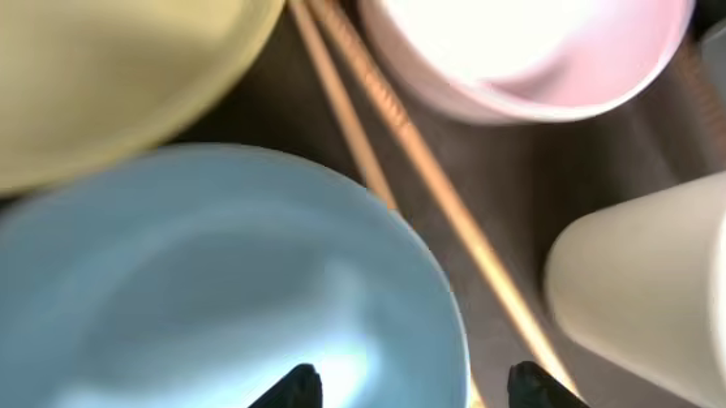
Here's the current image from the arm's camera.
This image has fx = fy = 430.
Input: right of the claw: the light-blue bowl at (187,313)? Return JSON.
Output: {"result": false}
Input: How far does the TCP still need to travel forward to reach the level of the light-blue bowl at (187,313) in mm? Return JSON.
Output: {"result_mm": 37}
